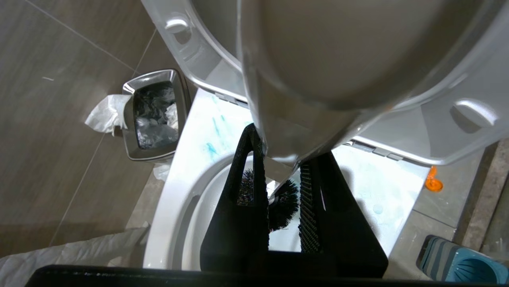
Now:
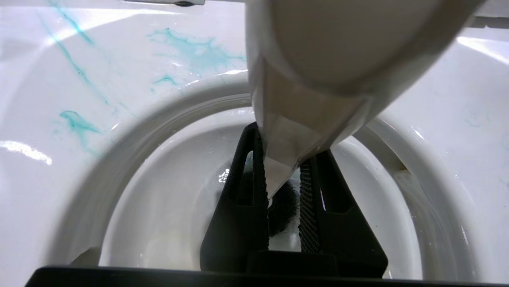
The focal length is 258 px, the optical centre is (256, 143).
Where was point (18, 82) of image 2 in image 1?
[194, 126]
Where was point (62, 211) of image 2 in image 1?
[195, 177]
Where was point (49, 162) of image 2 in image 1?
[196, 158]
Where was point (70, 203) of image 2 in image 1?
[198, 175]
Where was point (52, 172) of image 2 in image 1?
[196, 162]
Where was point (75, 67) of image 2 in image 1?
[214, 126]
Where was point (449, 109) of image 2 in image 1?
[357, 186]
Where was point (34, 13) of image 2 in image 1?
[206, 103]
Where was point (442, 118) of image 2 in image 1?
[353, 189]
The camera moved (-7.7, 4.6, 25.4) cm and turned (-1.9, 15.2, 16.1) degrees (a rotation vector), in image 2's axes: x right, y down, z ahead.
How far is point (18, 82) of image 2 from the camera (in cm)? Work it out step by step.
Match in image 1: (194, 126)
Lens distortion: small
Corrected for the turn = (194, 126) rotated by (1.9, -15.2, -16.1) degrees = (111, 145)
Shift in x = 111 - 18 = 93 px
Pixels from centre = 111 - 256 = -145 px
Depth = (focal length * move right - pixels from centre * move ahead) / shift = (258 * (-7.7) - (-145) * 25.4) / 93 = (-1986.6 - (-3683)) / 93 = 1696.4 / 93 = 18.2 cm
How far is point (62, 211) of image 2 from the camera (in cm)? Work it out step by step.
Match in image 1: (195, 177)
Lens distortion: small
Corrected for the turn = (195, 177) rotated by (1.9, -15.2, -16.1) degrees = (130, 199)
Shift in x = 130 - 62 = 68 px
Pixels from centre = 130 - 256 = -126 px
Depth = (focal length * move right - pixels from centre * move ahead) / shift = (258 * (-7.7) - (-126) * 25.4) / 68 = (-1986.6 - (-3200.4)) / 68 = 1213.8 / 68 = 17.8 cm
